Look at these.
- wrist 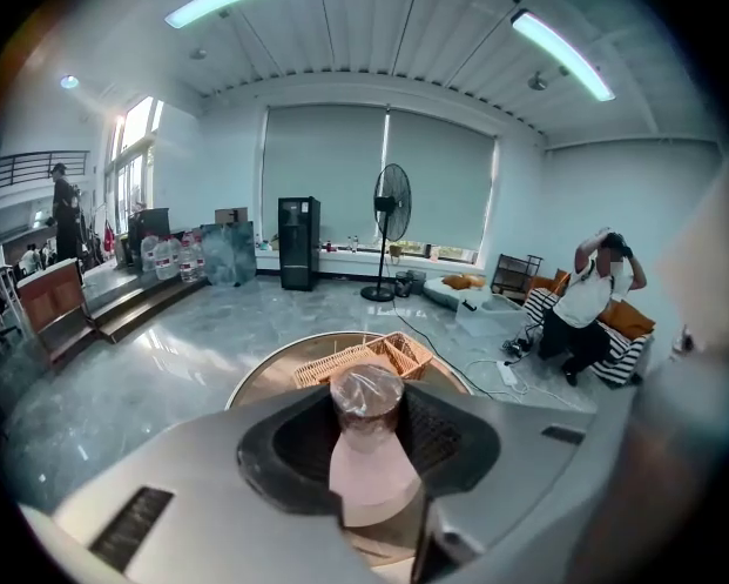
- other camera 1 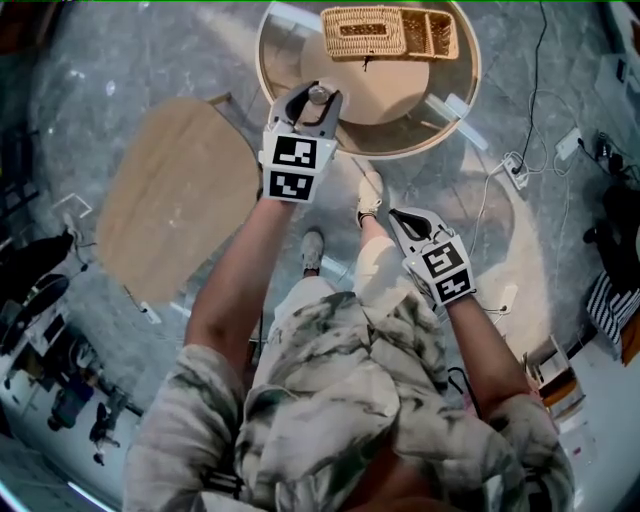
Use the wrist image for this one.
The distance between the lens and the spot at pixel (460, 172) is 2.29m.
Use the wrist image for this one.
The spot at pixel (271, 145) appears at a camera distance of 2.10m.
